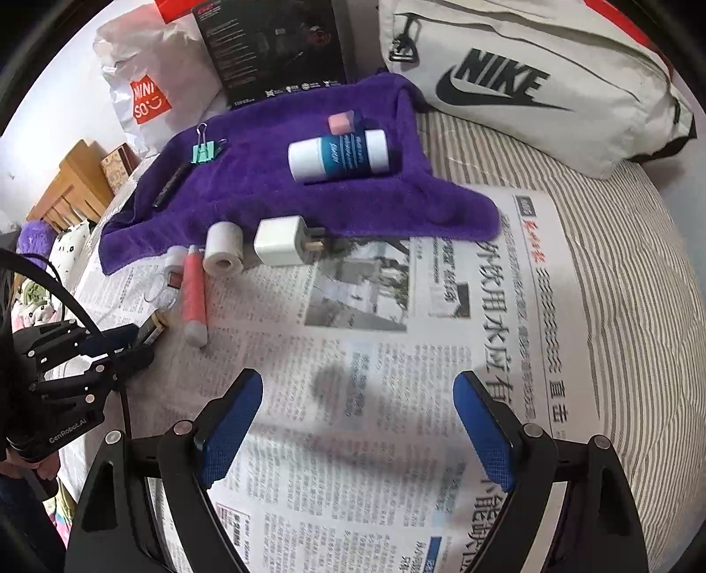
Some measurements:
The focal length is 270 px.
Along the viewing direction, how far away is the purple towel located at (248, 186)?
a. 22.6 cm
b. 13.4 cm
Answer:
a
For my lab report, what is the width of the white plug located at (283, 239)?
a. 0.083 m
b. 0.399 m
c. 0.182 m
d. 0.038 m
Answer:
d
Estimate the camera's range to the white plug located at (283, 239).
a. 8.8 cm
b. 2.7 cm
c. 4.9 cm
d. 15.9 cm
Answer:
d
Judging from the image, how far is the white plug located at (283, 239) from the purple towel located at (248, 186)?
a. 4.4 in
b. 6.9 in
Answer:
a
